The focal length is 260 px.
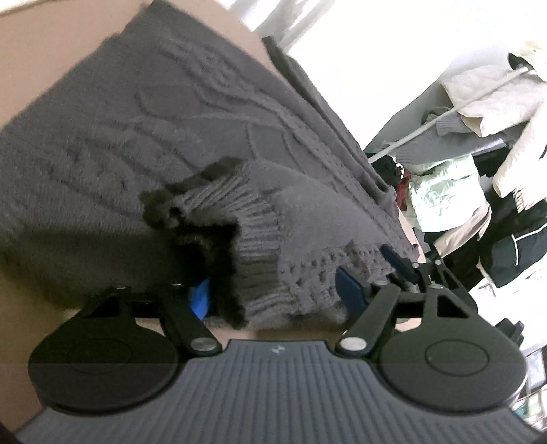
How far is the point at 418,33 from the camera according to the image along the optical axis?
516 millimetres

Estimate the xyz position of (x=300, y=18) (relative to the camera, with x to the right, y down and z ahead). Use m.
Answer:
(0.063, -0.547, 0.521)

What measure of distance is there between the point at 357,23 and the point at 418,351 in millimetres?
754

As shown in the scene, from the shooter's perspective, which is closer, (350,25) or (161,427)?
(161,427)

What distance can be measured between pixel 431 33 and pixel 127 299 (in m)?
0.912

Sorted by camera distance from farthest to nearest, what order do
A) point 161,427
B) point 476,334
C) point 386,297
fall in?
1. point 386,297
2. point 476,334
3. point 161,427

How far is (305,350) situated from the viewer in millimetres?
62

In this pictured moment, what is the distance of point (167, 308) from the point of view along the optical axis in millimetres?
81

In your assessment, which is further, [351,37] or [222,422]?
[351,37]

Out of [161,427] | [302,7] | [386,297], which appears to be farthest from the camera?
[302,7]

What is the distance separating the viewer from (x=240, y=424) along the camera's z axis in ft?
0.130

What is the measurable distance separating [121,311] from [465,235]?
1644 mm

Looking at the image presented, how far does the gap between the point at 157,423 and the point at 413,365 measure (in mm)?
62

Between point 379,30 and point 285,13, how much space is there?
26.4 centimetres

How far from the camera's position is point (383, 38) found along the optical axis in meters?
0.537

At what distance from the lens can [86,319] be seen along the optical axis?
6.4cm

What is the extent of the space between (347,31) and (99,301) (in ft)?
2.457

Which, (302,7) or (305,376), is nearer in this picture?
(305,376)

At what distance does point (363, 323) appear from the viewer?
7.4cm

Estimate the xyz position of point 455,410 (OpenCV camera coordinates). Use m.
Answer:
(0.037, 0.039, 0.033)

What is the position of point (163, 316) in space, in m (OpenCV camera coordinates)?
(-0.039, 0.032, 0.080)

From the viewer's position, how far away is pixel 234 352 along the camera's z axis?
0.062 m

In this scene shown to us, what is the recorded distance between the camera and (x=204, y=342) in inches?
2.58
